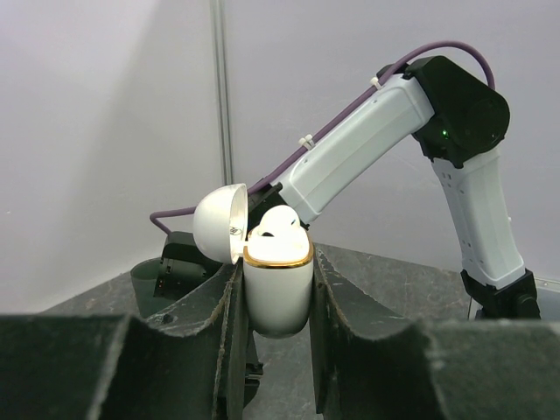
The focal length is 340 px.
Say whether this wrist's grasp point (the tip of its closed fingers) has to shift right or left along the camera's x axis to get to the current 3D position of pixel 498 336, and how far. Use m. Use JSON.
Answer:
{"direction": "right", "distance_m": 0.022}

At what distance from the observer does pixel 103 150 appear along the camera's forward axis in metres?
0.75

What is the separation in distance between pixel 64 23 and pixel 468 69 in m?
0.80

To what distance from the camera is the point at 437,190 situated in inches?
31.14

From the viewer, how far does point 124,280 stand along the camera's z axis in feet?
2.51

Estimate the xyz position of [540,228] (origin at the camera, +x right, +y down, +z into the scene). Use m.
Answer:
(0.535, 0.037, 0.712)

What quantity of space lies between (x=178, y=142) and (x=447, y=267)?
2.485 ft

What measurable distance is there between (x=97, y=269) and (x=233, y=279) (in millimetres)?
794

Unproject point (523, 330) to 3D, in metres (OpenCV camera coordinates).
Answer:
(0.024, 0.012, 0.034)

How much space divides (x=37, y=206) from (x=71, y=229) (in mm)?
83

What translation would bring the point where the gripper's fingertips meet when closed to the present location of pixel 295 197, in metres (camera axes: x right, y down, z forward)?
(0.012, -0.033, 0.193)

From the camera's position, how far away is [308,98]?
89.5 centimetres

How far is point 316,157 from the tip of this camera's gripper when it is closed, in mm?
210

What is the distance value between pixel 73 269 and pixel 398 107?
0.72m

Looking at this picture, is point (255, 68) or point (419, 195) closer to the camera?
point (419, 195)

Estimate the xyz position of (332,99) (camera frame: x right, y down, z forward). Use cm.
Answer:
(12.0, -28.2, 86.2)

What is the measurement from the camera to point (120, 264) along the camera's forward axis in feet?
2.70

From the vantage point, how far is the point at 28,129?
62.3cm

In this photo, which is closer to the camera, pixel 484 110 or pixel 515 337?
pixel 515 337

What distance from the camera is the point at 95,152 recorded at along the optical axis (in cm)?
73.5

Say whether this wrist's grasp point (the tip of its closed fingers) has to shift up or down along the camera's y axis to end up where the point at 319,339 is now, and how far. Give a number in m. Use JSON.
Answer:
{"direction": "down", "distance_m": 0.018}

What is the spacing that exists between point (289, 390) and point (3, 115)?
0.65 m

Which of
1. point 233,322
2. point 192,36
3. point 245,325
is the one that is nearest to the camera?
point 233,322

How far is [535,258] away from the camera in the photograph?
2.397 ft

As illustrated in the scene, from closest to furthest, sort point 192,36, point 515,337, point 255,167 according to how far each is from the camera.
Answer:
point 515,337 → point 192,36 → point 255,167

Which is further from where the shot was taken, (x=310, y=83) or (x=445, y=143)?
(x=310, y=83)

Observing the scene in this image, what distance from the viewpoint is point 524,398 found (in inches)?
1.17
